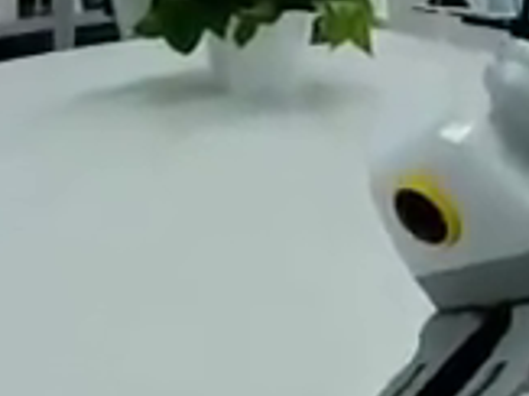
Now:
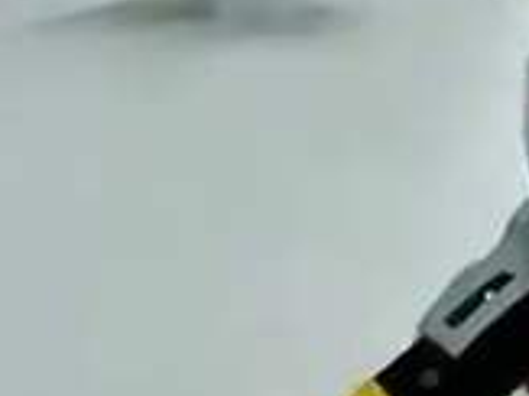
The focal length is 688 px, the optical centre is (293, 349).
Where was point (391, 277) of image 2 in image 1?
[340, 305]
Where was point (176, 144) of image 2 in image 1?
[181, 204]
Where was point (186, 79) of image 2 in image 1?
[197, 150]
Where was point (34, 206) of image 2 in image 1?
[61, 249]
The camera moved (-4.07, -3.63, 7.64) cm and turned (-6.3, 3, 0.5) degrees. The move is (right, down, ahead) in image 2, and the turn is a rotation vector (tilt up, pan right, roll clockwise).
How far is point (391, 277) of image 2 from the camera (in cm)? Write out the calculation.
In image 1: (340, 305)
Lens distortion: small
With the camera's turn undone = (340, 305) rotated by (6.3, -3, -0.5) degrees = (304, 228)
Shift in x = 304 - 391 = -87 px
Pixels from centre = 304 - 293 = 11 px
Depth = (focal length * move right - pixels from centre * move ahead) / shift = (688 * (-4.07) - 11 * 7.64) / (-87) = (-2800.16 - 84.04) / (-87) = -2884.2 / (-87) = 33.2 cm
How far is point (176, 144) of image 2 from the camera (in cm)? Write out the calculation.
In image 1: (181, 204)
Lens distortion: too large to triangulate
Estimated depth: about 43.5 cm
